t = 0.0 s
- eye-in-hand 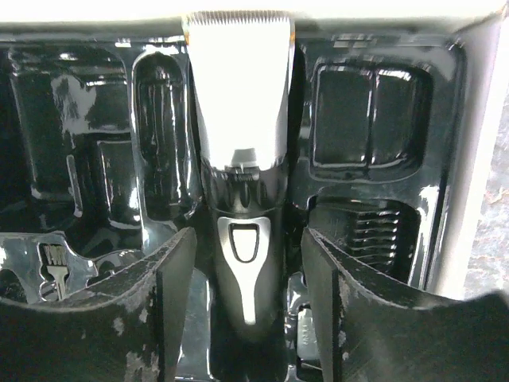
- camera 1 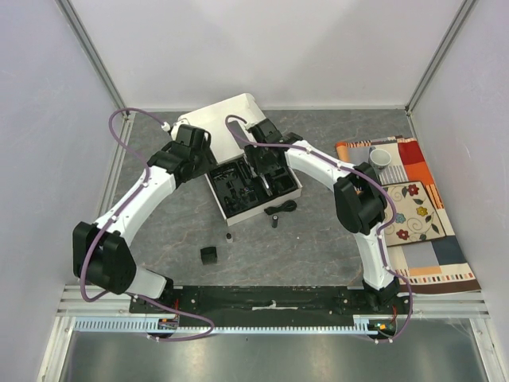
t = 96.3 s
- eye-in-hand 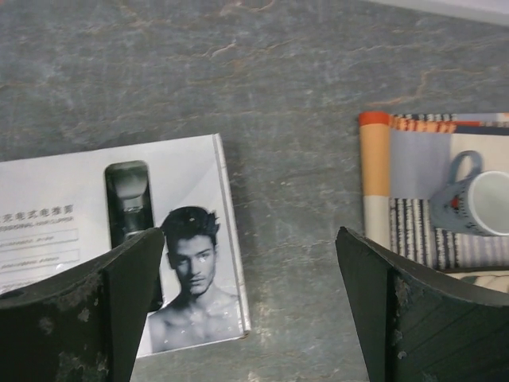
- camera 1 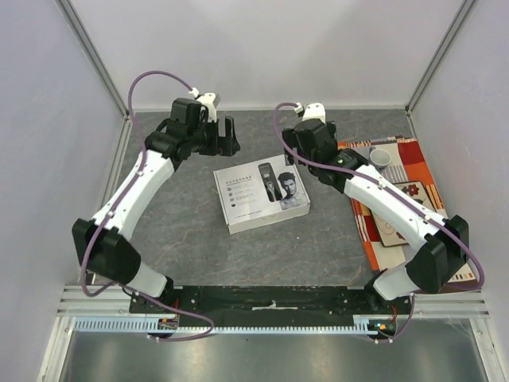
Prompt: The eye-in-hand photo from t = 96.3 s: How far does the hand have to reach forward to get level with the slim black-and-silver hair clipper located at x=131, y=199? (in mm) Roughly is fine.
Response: 117 mm.

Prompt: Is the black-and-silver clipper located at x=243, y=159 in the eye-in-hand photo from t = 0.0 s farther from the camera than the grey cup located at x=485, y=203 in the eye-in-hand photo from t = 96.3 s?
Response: Nope.

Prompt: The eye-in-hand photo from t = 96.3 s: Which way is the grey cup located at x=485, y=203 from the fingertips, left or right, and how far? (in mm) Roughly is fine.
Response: Right: 264 mm.

